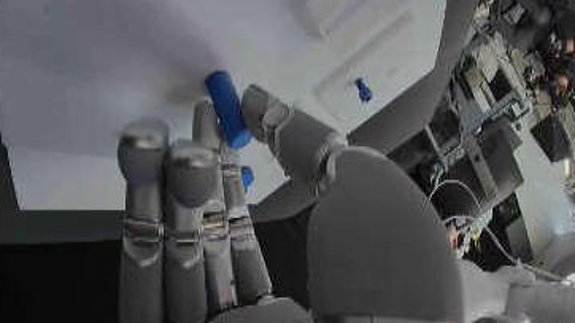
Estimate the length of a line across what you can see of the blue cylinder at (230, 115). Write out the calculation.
True size ≈ 4.1 cm
Edges: (214, 72), (242, 146)
Size in pixels = √((242 - 214)² + (146 - 72)²) = 79 px
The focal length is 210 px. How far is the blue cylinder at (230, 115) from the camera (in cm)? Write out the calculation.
Depth = focal length × true size / size in pixels = 210 × 4.1 / 79 = 10.9 cm
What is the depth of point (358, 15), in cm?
13.6
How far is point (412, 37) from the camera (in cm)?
17.8
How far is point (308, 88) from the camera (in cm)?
19.1
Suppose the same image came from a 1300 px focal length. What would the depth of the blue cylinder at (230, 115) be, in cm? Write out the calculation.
Depth = focal length × true size / size in pixels = 1300 × 4.1 / 79 = 67.5 cm
